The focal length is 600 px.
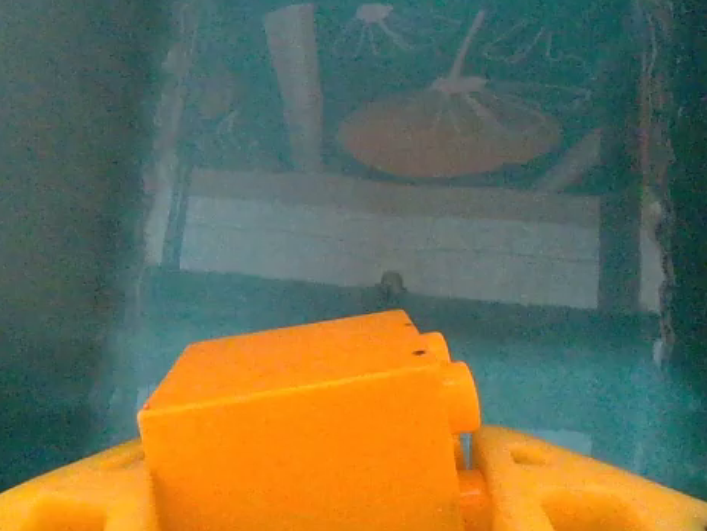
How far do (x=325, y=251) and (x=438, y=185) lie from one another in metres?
0.04

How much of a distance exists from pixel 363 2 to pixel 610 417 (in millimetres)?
126

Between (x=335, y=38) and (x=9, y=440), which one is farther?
(x=335, y=38)

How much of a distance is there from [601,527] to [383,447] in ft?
0.08

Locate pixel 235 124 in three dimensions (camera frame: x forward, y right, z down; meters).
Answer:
(0.163, -0.033, -0.039)

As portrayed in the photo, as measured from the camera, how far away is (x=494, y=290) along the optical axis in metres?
0.16

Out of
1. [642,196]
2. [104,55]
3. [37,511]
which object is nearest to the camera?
[37,511]

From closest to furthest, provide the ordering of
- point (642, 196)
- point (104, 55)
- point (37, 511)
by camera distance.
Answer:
point (37, 511), point (104, 55), point (642, 196)

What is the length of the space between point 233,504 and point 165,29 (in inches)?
5.20

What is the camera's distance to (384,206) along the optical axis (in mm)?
163

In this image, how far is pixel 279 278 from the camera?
0.16m

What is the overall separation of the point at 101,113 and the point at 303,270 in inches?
2.51

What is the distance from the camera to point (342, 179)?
16.3cm

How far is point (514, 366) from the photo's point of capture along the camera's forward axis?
0.505 feet

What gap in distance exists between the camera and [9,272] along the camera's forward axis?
11.1cm

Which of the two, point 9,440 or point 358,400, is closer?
point 358,400

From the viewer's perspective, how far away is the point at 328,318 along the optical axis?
0.518ft

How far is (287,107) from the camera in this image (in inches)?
6.46

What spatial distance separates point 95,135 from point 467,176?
0.309 feet

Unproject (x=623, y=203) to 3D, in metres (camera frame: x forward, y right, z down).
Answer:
(0.159, 0.069, -0.016)

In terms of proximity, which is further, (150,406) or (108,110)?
(108,110)

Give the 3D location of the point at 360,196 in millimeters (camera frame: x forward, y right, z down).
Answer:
(163, 2, -19)

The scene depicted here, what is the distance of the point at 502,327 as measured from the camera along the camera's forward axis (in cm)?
15.6
